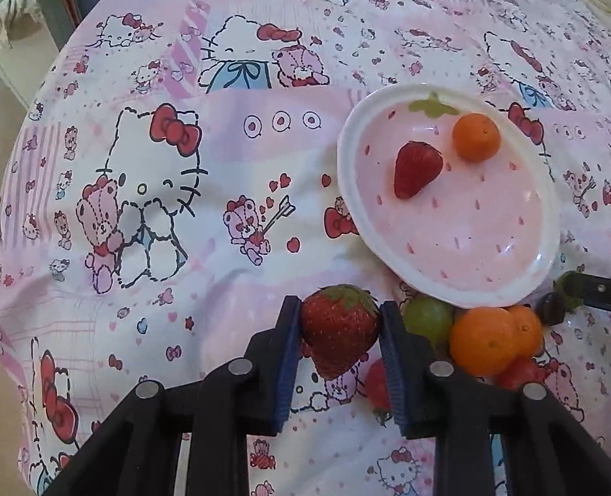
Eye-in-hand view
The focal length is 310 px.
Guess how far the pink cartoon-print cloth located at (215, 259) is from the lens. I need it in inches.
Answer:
7.6 in
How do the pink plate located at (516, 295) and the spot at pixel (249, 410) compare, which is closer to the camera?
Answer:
the spot at pixel (249, 410)
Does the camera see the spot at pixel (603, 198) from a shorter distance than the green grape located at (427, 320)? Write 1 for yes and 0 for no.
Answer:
0
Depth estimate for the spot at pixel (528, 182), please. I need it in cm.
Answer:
22.8 cm
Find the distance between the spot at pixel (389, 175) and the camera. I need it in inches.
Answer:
9.1 in
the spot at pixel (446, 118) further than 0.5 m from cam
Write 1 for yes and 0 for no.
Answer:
0
